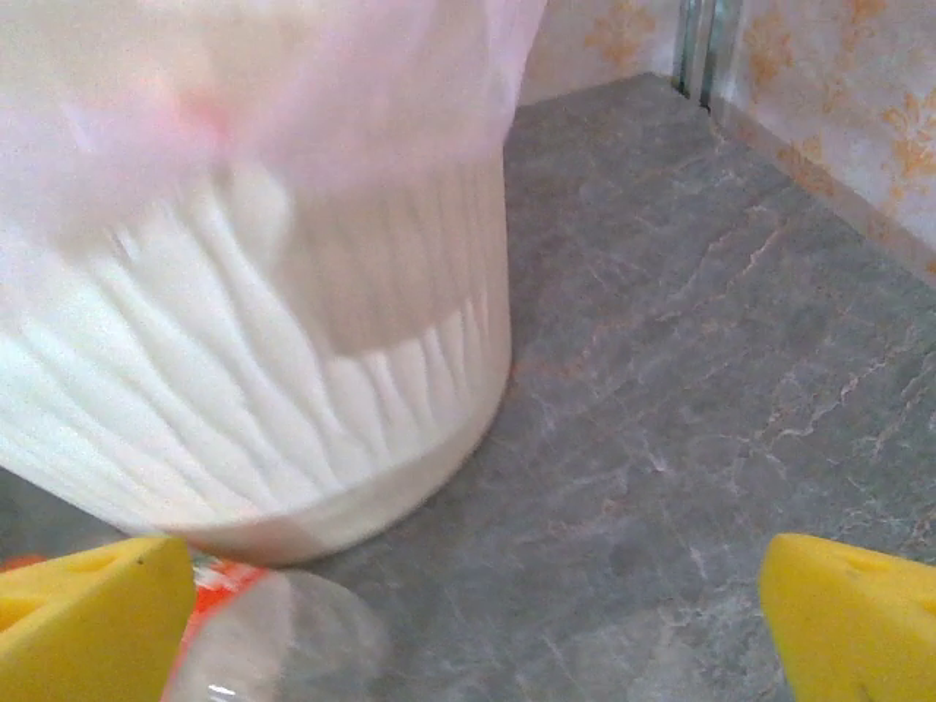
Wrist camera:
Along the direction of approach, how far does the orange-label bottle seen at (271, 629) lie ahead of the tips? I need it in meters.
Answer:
That'd be 0.056m.
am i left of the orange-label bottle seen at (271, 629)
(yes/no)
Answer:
No
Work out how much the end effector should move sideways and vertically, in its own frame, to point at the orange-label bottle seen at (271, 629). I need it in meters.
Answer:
Shift 0.066m left and 0.090m down.
